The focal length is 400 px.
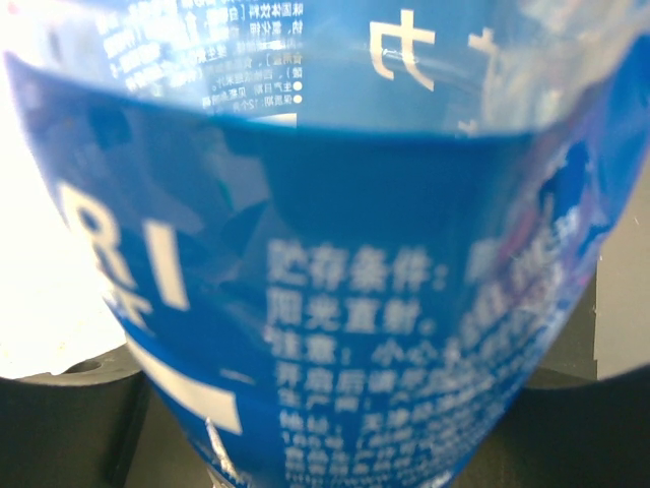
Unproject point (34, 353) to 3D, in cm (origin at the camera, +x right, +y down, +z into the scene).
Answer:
(-16.2, 6.0, 22.5)

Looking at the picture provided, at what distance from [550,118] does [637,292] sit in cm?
15.0

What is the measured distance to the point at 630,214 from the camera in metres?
0.275

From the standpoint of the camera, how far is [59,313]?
0.736ft

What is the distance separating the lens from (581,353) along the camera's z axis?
285 millimetres

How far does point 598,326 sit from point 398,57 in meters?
0.236

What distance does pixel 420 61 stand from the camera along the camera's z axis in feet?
0.755

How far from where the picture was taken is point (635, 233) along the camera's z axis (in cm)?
27.8

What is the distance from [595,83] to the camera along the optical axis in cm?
24.7

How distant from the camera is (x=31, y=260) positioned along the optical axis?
0.218 metres

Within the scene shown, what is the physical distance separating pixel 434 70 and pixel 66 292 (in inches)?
9.71

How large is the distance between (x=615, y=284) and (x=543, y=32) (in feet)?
0.589

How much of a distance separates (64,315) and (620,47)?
37.3 centimetres

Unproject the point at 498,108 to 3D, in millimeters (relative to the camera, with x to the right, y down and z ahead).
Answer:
(108, -83, 236)

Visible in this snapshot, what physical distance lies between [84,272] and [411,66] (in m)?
0.221

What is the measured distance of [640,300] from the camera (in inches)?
11.31

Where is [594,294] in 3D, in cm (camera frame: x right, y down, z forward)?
(19.7, 3.3, 28.0)

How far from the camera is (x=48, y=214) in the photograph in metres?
0.216
